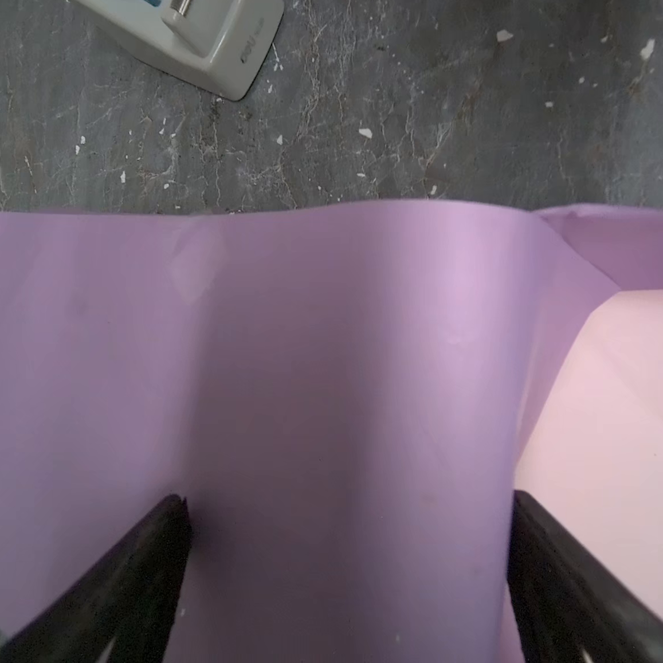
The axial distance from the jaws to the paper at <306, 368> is 5 millimeters.
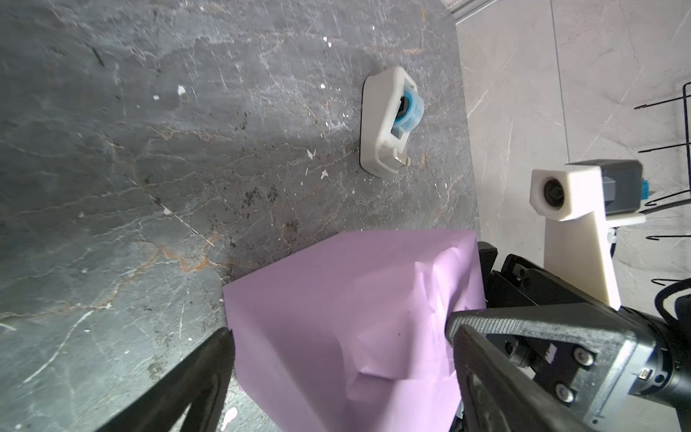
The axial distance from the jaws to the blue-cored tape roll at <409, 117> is 229 millimeters.
